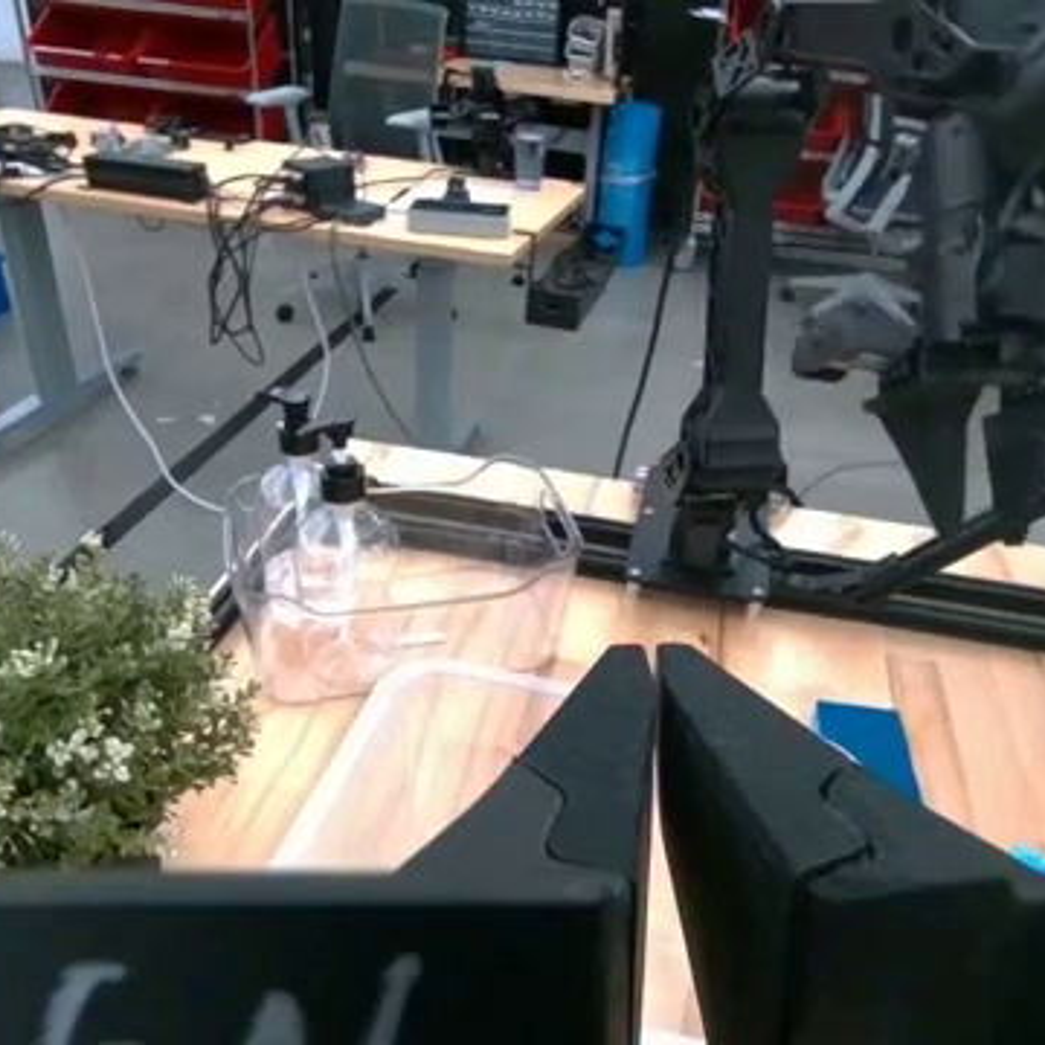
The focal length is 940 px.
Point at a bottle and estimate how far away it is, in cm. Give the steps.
Location: (346, 535)
Edge pixels: (312, 514), (395, 530)
Size in the image = √((395 − 312)² + (530 − 514)²) = 85 px
True size ≈ 5.8 cm
Distance = focal length × true size / size in the image = 940 × 5.8 / 85 = 64.1 cm
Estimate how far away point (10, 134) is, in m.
2.346
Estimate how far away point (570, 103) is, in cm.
377.4
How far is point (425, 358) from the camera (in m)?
2.656
